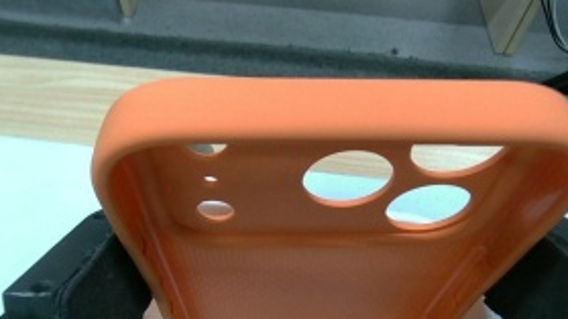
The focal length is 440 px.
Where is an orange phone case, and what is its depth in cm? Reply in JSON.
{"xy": [312, 289], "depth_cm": 9.9}
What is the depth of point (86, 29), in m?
1.348
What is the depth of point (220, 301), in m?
0.105
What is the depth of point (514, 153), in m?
0.068
